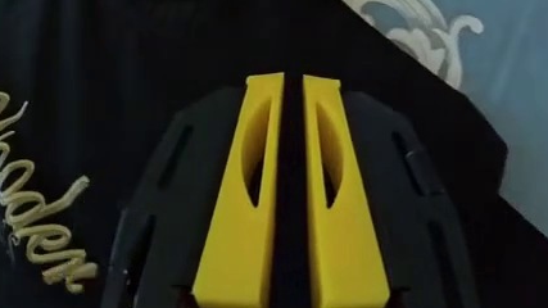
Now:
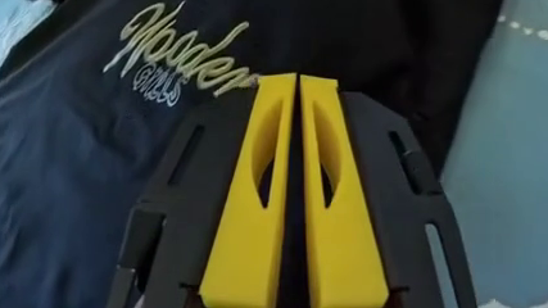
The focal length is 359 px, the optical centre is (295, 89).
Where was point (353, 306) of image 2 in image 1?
on the gripper
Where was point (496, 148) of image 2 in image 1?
out of view
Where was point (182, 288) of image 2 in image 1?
on the gripper
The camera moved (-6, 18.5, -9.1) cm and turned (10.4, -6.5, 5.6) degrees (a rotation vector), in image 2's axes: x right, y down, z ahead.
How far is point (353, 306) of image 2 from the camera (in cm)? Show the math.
Same point in image 1: it moves with the camera, so can't triangulate
Depth by eye: about 5.9 cm
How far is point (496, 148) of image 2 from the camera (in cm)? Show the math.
Same point in image 1: out of view, so can't triangulate
Depth by eye: about 21.9 cm
